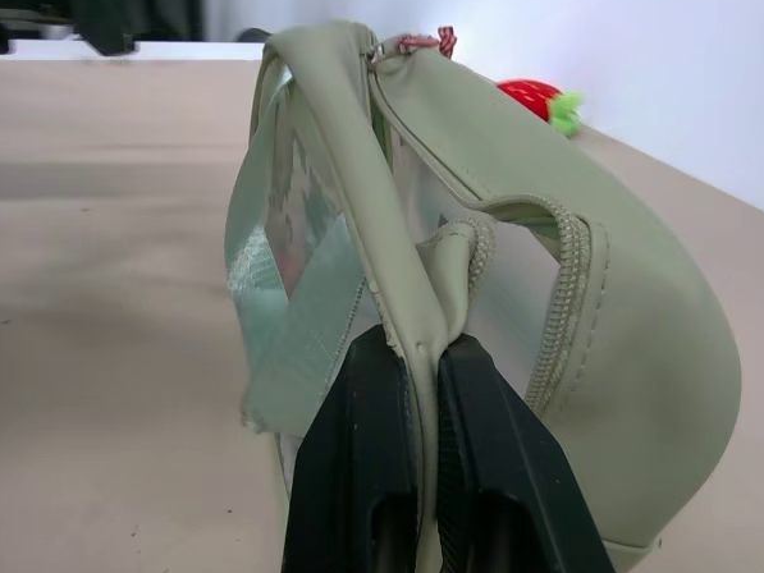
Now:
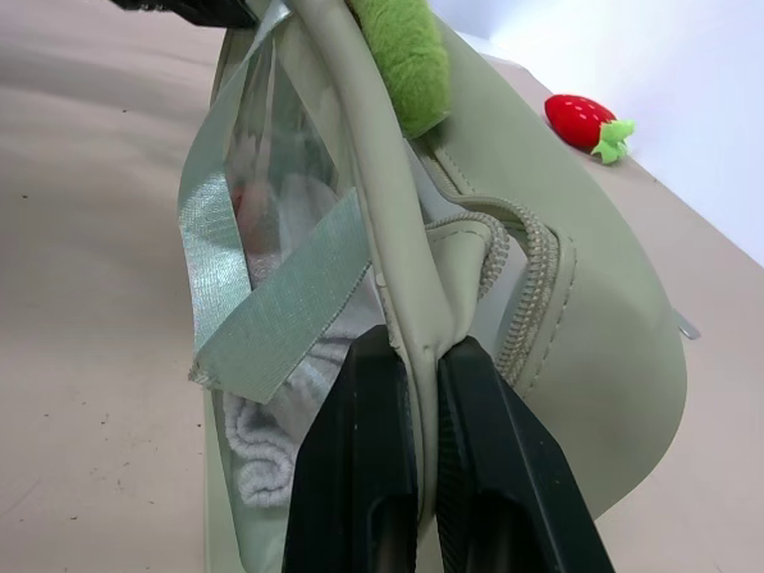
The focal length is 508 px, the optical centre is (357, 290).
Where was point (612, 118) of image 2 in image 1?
[556, 92]
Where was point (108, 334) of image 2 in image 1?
[170, 431]
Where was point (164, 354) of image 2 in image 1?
[229, 436]
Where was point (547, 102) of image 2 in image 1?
hidden
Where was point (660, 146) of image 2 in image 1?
[609, 108]
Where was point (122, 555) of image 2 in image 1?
out of view
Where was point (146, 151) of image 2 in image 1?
[144, 242]
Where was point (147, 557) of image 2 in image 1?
out of view
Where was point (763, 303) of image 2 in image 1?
[748, 231]
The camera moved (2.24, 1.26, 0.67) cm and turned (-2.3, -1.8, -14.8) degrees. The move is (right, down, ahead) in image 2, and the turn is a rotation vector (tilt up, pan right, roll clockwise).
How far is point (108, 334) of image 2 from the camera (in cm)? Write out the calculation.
Match in image 1: (170, 431)
Lens distortion: small
Without the rotation = (170, 431) rotated by (2.3, 1.8, 14.8) degrees = (163, 359)
Disparity in x = 163 - 108 = 55 px
Pixels from centre = 163 - 357 = -194 px
Depth = (focal length * move right - pixels from centre * move ahead) / disparity = (508 * 2.24 - (-194) * 0.67) / 55 = (1137.92 - (-129.98)) / 55 = 1267.9 / 55 = 23.1 cm
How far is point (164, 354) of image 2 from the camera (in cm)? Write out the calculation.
Match in image 1: (229, 436)
Lens distortion: small
Without the rotation = (229, 436) rotated by (2.3, 1.8, 14.8) degrees = (217, 379)
Disparity in x = 217 - 164 = 53 px
Pixels from centre = 217 - 357 = -140 px
Depth = (focal length * move right - pixels from centre * move ahead) / disparity = (508 * 2.24 - (-140) * 0.67) / 53 = (1137.92 - (-93.8)) / 53 = 1231.72 / 53 = 23.2 cm
